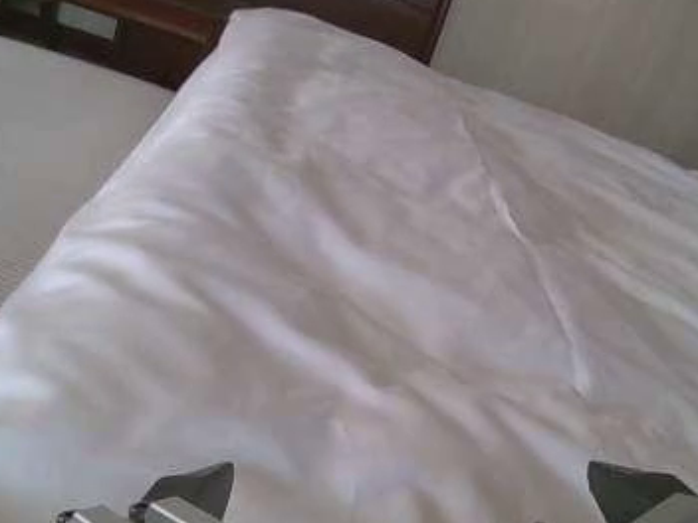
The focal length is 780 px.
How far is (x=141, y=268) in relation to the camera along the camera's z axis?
40.1 cm

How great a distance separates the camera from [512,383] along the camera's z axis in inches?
16.54

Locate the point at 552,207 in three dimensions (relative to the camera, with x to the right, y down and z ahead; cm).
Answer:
(21.0, -5.5, 80.6)

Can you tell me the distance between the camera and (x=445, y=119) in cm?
99.9

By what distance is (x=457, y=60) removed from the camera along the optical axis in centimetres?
347.2

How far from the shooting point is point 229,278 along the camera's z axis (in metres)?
0.413

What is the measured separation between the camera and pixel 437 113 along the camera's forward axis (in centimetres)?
102.4

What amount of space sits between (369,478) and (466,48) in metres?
3.352

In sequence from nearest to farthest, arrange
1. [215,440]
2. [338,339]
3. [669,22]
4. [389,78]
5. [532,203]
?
[215,440] < [338,339] < [532,203] < [389,78] < [669,22]

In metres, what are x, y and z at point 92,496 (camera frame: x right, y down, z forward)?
(-0.083, 0.076, 0.251)

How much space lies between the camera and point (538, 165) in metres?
0.997

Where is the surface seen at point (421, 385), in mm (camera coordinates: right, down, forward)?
(36, 61, 380)

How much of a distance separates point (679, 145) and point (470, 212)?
3303 mm

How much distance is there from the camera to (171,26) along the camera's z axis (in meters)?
1.492

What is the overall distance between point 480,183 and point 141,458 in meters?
0.566

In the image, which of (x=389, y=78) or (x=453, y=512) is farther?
(x=389, y=78)

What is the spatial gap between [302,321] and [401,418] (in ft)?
0.273

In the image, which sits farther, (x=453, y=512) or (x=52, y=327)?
(x=52, y=327)

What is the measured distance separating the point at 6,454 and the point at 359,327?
0.209 meters

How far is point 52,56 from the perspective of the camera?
1.401 metres

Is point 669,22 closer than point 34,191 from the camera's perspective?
No

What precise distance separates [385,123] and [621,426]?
0.555 m

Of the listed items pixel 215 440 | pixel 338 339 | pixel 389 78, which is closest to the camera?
pixel 215 440
